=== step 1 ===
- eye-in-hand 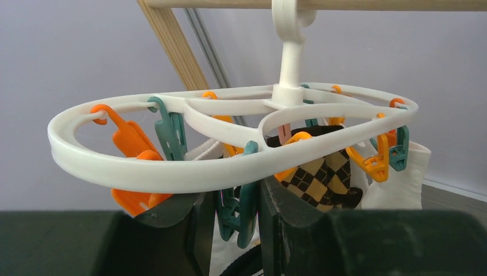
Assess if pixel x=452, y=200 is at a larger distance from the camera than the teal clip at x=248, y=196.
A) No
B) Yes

B

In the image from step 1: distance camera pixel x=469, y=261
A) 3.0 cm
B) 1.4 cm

A

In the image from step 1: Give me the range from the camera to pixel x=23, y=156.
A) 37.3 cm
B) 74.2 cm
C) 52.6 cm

C

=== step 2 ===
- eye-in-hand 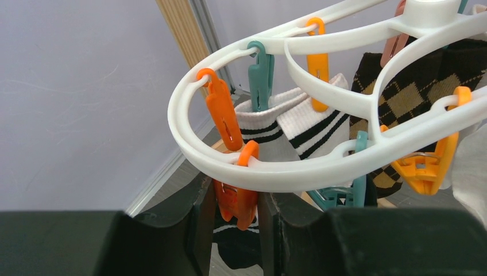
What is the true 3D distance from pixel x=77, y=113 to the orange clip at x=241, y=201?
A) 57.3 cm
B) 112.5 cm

A

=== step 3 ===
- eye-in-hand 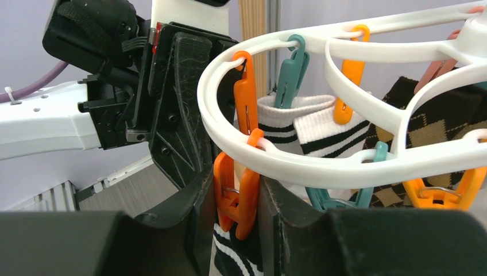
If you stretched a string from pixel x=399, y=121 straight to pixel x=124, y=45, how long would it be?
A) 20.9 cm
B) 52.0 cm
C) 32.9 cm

A

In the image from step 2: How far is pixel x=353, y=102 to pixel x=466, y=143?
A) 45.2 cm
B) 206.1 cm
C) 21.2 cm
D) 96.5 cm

C

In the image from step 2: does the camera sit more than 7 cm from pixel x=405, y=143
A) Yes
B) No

A

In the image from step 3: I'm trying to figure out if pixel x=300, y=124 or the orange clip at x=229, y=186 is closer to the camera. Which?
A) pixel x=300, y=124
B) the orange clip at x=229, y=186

B

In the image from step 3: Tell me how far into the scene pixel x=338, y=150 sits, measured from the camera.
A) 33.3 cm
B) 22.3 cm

B

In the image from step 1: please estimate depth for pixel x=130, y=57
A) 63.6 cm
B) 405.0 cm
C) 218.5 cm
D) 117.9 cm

A

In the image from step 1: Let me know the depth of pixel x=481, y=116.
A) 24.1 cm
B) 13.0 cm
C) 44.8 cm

C

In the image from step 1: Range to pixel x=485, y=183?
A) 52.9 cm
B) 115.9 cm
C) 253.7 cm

A

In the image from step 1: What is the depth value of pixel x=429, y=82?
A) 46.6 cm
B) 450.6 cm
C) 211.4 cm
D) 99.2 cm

A

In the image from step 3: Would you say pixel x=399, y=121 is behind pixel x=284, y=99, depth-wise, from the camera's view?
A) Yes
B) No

B

